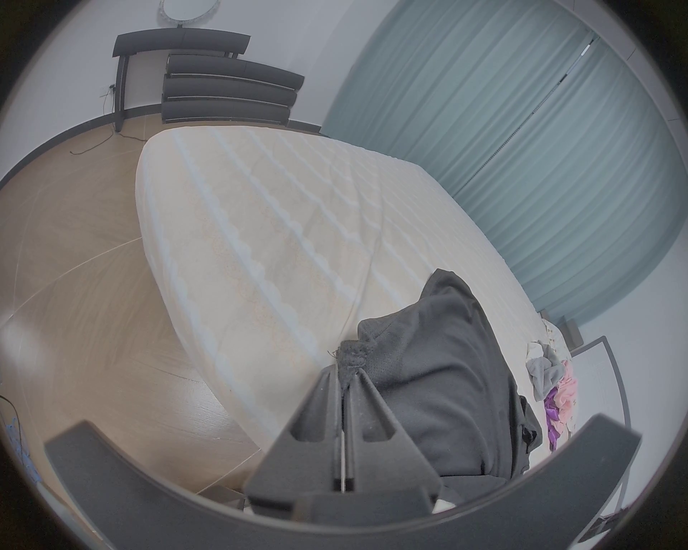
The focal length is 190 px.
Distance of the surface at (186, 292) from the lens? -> 14.4 centimetres.
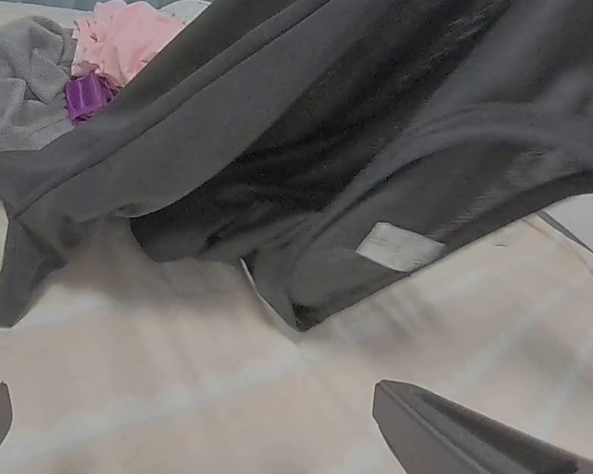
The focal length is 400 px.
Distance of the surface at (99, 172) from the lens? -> 15.6 centimetres.
